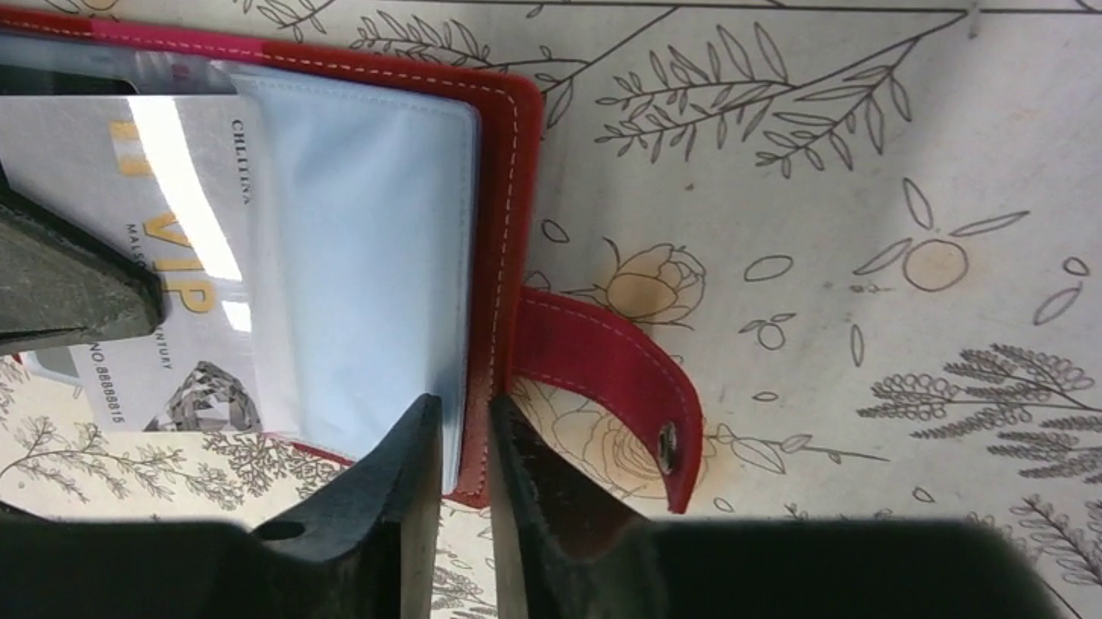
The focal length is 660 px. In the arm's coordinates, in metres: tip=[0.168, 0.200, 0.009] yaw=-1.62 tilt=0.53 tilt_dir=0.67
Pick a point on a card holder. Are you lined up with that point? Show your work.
Card holder: pixel (571, 346)
Where the gripper would land: (464, 408)
Error right in the picture ≈ 0.022 m
Error up in the picture ≈ 0.019 m
Picture right, in the arm's axes = (cos(yaw), sin(yaw)) = (cos(-1.62), sin(-1.62)) = (-0.049, -0.999)
Picture up, in the arm's axes = (-sin(yaw), cos(yaw)) = (0.999, -0.049)
Move = error right * picture right + error up * picture up = 0.022 * (-0.049, -0.999) + 0.019 * (0.999, -0.049) = (0.018, -0.023) m
Target = tip + move = (0.168, 0.200) + (0.018, -0.023) = (0.186, 0.177) m
Length of the move = sqrt(0.018^2 + (-0.023)^2) = 0.029 m
Lined up (within 0.02 m)? 0.029 >= 0.02, so no
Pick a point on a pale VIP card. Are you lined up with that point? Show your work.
Pale VIP card: pixel (132, 164)
Where the gripper would land: (464, 408)
Error right in the picture ≈ -0.071 m
Error up in the picture ≈ 0.053 m
Picture right, in the arm's axes = (cos(yaw), sin(yaw)) = (cos(-1.62), sin(-1.62)) = (-0.049, -0.999)
Picture up, in the arm's axes = (-sin(yaw), cos(yaw)) = (0.999, -0.049)
Move = error right * picture right + error up * picture up = -0.071 * (-0.049, -0.999) + 0.053 * (0.999, -0.049) = (0.056, 0.068) m
Target = tip + move = (0.168, 0.200) + (0.056, 0.068) = (0.224, 0.268) m
Length of the move = sqrt(0.056^2 + 0.068^2) = 0.088 m
Lined up (within 0.02 m)? 0.088 >= 0.02, so no
